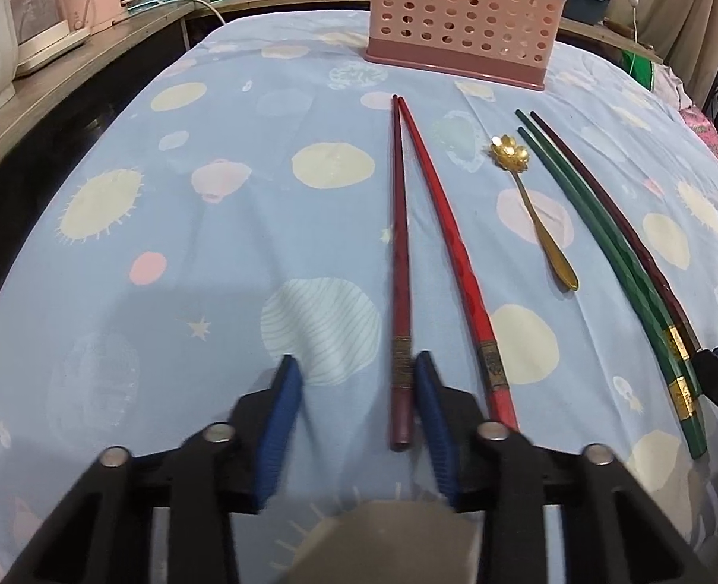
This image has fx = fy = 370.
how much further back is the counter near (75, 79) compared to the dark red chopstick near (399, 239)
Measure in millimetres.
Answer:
I'd say 82 millimeters.
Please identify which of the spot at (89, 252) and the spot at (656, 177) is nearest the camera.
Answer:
The nearer one is the spot at (89, 252).
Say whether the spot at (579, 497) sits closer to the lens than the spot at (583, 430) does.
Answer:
Yep.
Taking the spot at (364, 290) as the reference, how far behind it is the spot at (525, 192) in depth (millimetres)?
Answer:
The spot at (525, 192) is 42 millimeters farther back.
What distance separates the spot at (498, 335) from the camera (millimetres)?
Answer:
137 millimeters from the camera.
